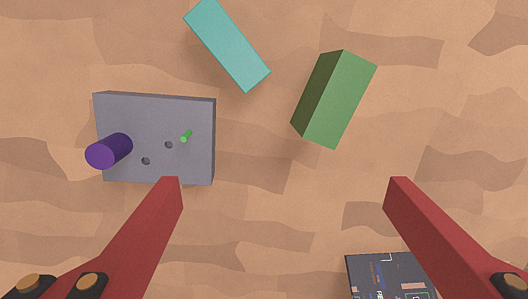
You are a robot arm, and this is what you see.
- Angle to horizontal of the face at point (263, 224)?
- 0 degrees
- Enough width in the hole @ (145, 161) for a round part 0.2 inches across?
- yes
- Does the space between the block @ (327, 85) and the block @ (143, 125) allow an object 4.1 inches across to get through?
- no
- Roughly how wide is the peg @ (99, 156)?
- 0.7 inches
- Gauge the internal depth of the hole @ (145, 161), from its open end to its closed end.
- 0.2 inches
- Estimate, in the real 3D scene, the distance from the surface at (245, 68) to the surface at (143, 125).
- 3.4 inches
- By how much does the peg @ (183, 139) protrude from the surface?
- 0.8 inches
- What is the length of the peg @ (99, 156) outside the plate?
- 1.1 inches
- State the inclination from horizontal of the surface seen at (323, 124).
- 0 degrees
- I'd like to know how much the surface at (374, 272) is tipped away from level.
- 45 degrees
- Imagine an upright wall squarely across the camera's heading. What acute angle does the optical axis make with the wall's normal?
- 71 degrees
